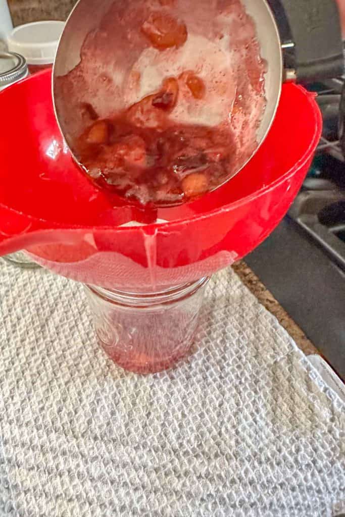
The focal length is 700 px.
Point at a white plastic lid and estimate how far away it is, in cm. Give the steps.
Location: (36, 41)
Edge pixels: (8, 48), (60, 35)
Size in the image = √((60 − 8)² + (48 − 35)²) = 54 px
Actual size ≈ 5.9 cm
Depth = focal length × actual size ÷ size in the image = 700 × 5.9 ÷ 54 = 76.5 cm
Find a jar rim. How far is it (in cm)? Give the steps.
Location: (148, 296)
Edge pixels: (87, 289), (205, 285)
Size in the image = √((205 − 87)² + (289 − 285)²) = 118 px
Actual size ≈ 9.7 cm
Depth = focal length × actual size ÷ size in the image = 700 × 9.7 ÷ 118 = 57.5 cm
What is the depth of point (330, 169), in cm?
72.1
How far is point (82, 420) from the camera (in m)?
0.564
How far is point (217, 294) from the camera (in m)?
0.657
